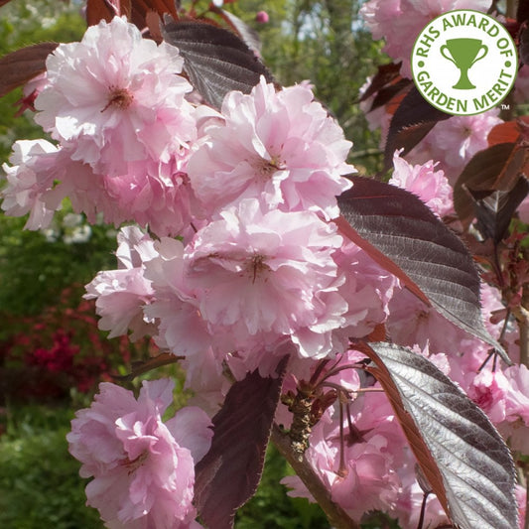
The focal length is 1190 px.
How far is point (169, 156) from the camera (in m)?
0.385
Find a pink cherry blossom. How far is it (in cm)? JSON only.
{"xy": [273, 154], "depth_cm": 37.0}
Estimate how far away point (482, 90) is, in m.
0.548
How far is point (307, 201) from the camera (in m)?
0.366
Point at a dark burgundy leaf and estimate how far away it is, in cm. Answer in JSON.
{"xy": [418, 250], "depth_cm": 39.3}
